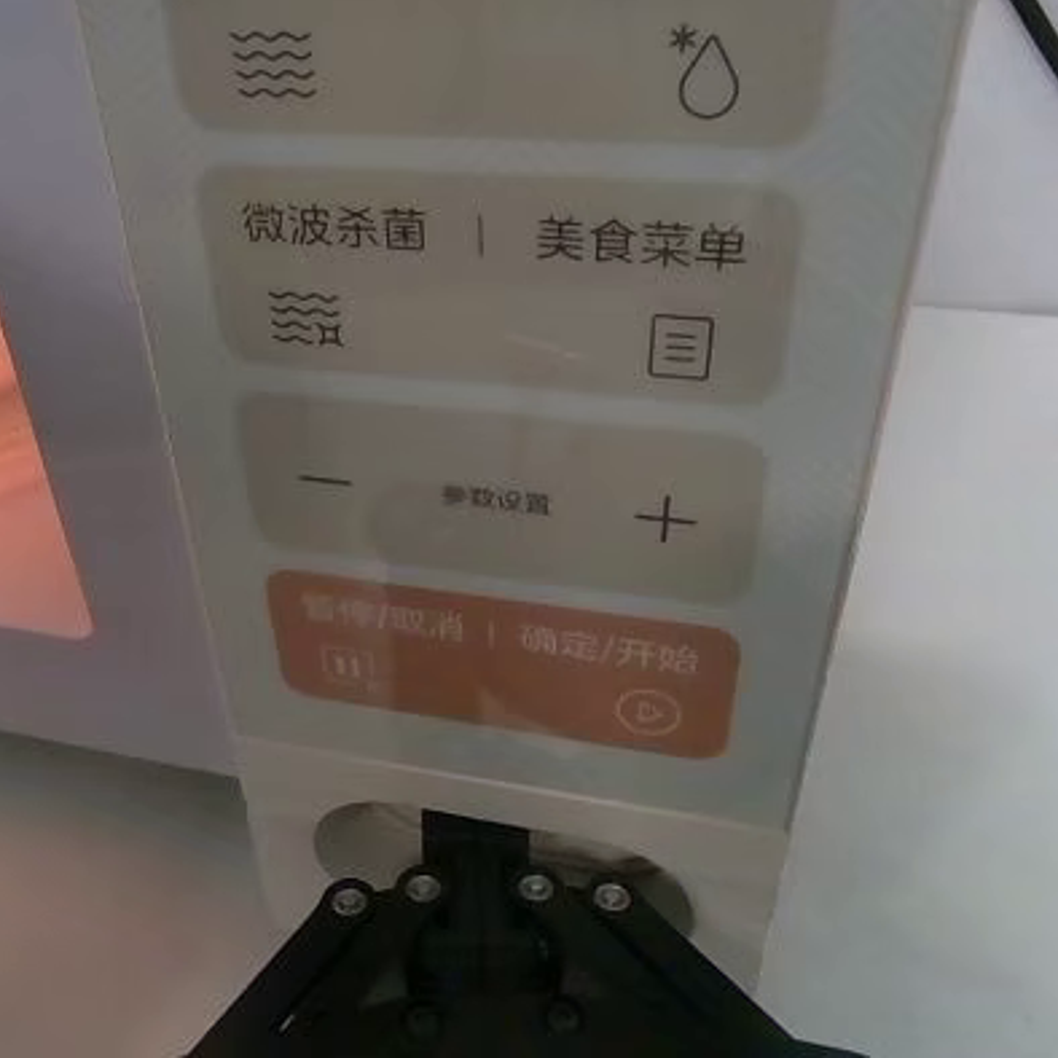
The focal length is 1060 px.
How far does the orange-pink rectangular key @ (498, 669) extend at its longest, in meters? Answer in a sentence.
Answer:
A ruler laid along the orange-pink rectangular key @ (498, 669) would read about 0.059 meters.
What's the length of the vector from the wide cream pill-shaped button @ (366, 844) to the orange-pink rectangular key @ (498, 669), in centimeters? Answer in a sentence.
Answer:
The distance of the wide cream pill-shaped button @ (366, 844) from the orange-pink rectangular key @ (498, 669) is about 5.4 centimeters.
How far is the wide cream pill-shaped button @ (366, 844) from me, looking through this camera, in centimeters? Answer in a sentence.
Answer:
From the lens, the wide cream pill-shaped button @ (366, 844) is about 16.9 centimeters away.
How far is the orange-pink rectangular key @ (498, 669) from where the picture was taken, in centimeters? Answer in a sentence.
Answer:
Along the camera's viewing axis, the orange-pink rectangular key @ (498, 669) is 13.3 centimeters out.
